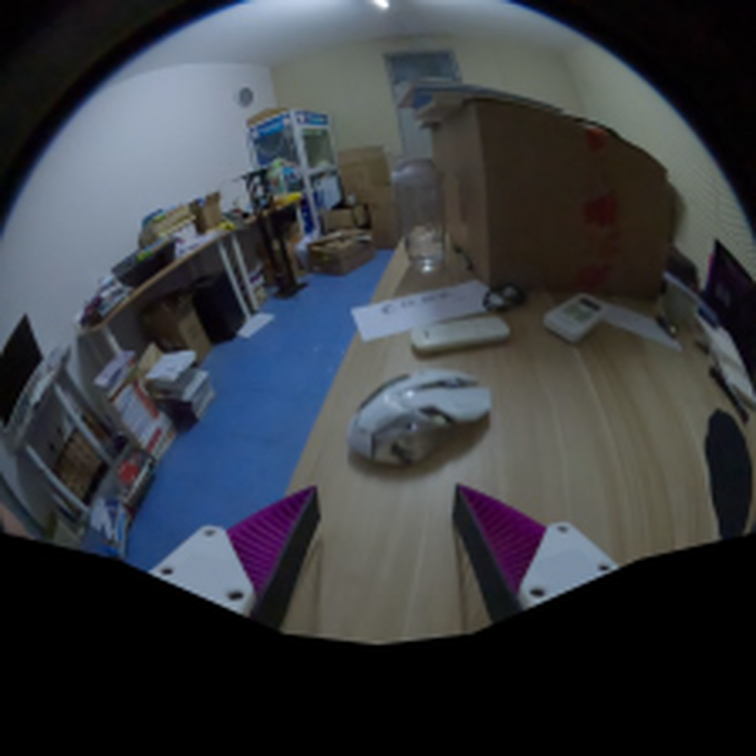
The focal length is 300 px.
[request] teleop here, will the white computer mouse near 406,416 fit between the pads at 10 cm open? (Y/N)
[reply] Y
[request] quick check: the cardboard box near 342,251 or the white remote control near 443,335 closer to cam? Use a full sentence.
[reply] Between the cardboard box near 342,251 and the white remote control near 443,335, the one more in the foreground is the white remote control.
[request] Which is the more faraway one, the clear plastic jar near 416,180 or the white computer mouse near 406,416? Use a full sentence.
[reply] Between the clear plastic jar near 416,180 and the white computer mouse near 406,416, the one lying at greater depth is the clear plastic jar.
